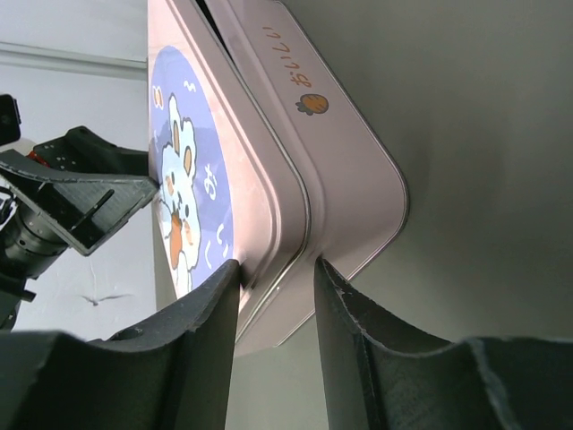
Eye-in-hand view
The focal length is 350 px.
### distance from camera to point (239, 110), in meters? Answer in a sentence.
The z-distance from the camera to point (239, 110) is 0.138 m.

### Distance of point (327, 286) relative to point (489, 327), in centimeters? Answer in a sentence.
As the crow flies, point (489, 327) to point (327, 286) is 5.9 cm.

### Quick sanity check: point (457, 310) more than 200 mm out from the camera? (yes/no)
no

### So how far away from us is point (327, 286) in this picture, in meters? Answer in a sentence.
Along the camera's viewing axis, point (327, 286) is 0.114 m out.

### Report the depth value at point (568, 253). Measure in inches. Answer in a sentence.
The distance between the lens and point (568, 253) is 3.9 in.

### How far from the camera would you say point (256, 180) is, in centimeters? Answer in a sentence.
The distance between the lens and point (256, 180) is 12.7 cm.

